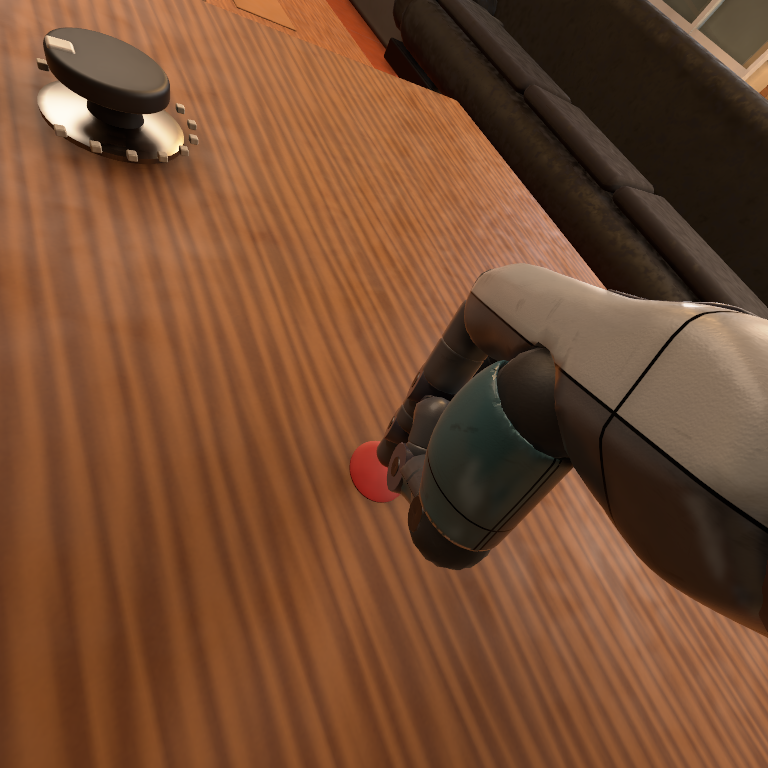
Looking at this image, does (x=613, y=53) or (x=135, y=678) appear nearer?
(x=135, y=678)

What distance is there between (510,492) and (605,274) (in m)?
2.404

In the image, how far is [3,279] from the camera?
19.0cm

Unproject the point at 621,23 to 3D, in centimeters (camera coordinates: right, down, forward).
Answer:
(159.4, -242.0, 243.8)

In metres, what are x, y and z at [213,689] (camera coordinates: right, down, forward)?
(-0.070, 0.126, 0.149)

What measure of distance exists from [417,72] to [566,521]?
362.1cm

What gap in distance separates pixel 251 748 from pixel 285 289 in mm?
253

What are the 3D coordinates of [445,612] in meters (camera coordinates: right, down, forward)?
(0.035, 0.131, 0.208)

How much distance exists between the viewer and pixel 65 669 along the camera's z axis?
0.134 metres

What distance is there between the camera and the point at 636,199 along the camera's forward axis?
1.988 meters

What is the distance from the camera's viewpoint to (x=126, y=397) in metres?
0.188

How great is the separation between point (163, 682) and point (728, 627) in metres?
0.426

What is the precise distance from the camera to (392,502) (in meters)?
0.227

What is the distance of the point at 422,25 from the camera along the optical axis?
2.683 meters

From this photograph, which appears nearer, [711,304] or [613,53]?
[711,304]

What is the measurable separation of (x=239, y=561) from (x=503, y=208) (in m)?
0.570

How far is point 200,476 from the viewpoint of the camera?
0.610ft

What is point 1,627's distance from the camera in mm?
132

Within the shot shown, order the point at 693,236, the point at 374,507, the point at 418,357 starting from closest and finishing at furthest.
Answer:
1. the point at 374,507
2. the point at 418,357
3. the point at 693,236

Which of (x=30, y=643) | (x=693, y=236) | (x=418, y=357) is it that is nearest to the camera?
(x=30, y=643)

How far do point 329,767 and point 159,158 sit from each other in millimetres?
375

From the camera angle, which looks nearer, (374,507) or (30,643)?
(30,643)

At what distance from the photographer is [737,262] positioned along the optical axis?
223.2 cm
